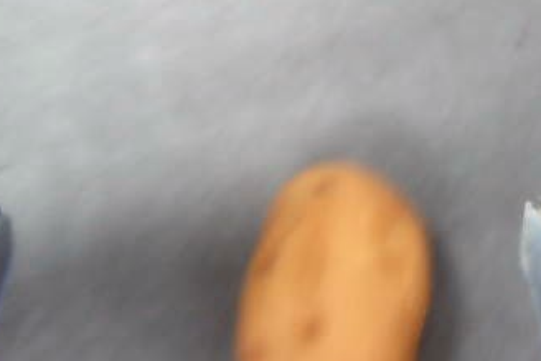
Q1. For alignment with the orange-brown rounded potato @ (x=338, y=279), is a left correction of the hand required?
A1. nope

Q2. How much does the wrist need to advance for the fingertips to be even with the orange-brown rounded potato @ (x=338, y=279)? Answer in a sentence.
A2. The gripper's remaining advance to be level with the orange-brown rounded potato @ (x=338, y=279) is 8.5 centimetres.

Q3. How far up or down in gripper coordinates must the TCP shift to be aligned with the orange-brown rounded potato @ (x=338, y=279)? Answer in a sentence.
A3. The TCP, moving up or down in the end effector's frame to center on the orange-brown rounded potato @ (x=338, y=279), needs to go 7.3 centimetres down.

